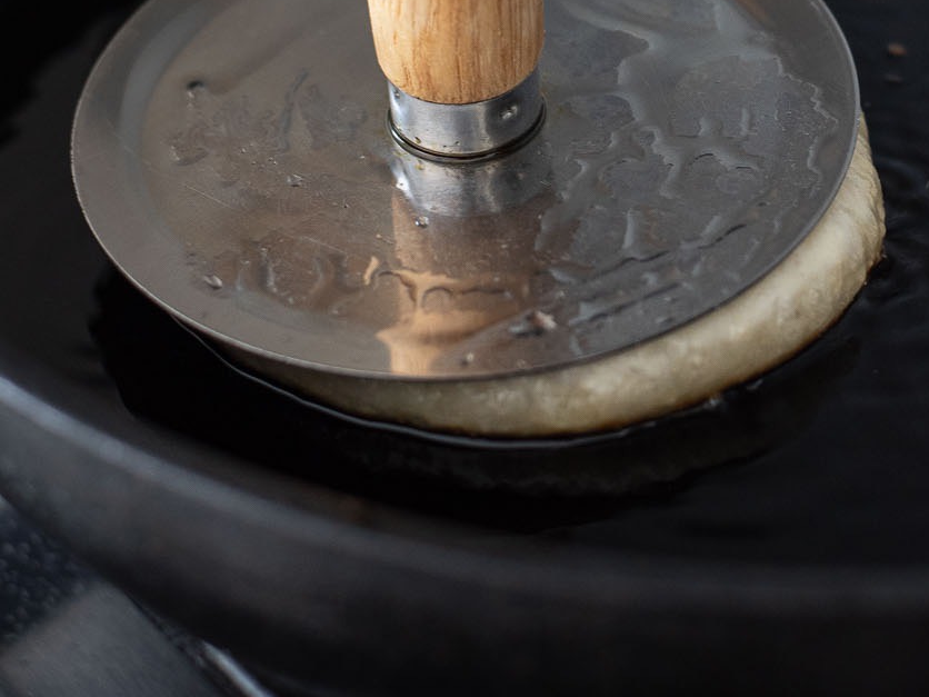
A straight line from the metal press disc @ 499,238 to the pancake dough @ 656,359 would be 2.6cm long.
